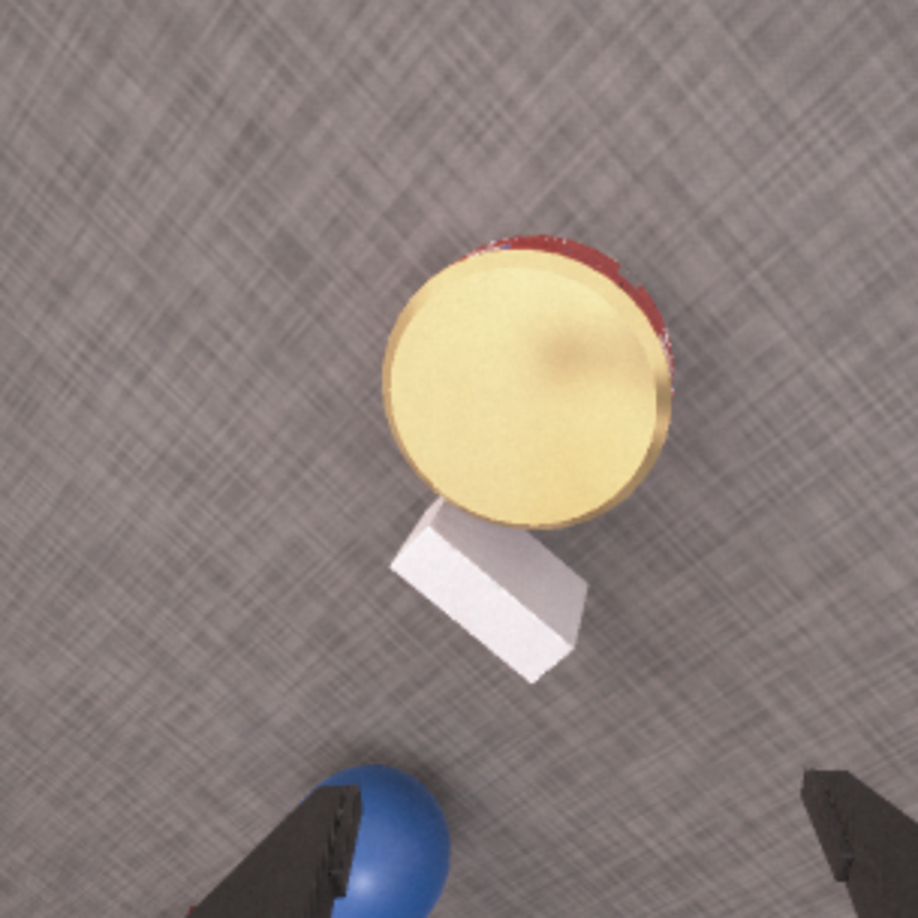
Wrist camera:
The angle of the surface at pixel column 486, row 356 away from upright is 90 deg.
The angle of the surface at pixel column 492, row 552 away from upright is 0 deg.
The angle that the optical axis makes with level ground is 62 deg.
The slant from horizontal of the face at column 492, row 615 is 0 deg.
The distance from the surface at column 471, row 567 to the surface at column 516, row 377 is 6.2 centimetres.
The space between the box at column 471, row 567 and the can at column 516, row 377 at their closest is 0.6 centimetres.
